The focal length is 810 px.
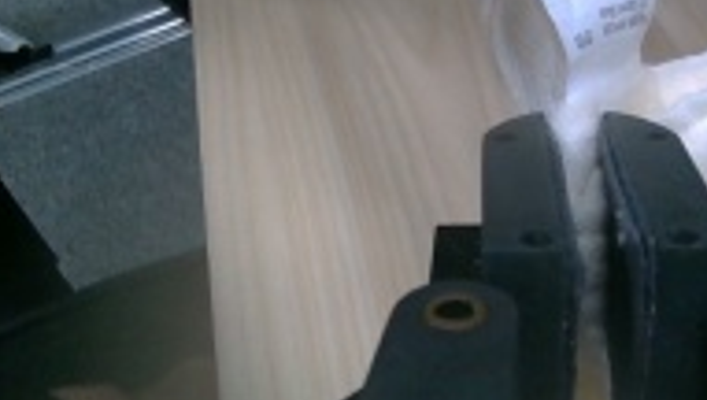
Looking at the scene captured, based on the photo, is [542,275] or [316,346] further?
[316,346]

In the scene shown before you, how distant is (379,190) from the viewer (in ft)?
0.709

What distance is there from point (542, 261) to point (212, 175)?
0.174m

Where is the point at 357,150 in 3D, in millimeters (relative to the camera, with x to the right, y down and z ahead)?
(2, -14, 226)

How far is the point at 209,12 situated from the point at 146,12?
115.2cm

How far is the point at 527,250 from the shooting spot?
74 millimetres

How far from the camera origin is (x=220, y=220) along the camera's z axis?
0.749 feet

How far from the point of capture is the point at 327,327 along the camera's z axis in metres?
0.199

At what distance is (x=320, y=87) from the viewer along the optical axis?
243 millimetres

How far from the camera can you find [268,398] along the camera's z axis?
0.195 m

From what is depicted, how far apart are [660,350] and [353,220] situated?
0.143 metres

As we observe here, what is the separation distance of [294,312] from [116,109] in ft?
3.704

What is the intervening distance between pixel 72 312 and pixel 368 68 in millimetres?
246

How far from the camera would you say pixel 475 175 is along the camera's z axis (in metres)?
0.208

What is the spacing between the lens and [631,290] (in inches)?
3.10

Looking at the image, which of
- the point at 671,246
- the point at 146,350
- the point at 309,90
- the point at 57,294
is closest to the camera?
the point at 671,246

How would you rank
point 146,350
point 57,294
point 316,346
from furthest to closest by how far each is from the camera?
point 57,294 > point 146,350 > point 316,346

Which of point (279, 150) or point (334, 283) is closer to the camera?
point (334, 283)

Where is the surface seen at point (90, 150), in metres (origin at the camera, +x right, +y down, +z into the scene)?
(-0.369, -0.075, 1.241)

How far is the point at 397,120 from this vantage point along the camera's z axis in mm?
227

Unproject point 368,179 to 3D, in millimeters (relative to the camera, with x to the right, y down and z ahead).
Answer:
(5, -6, 219)

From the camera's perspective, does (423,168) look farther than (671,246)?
Yes
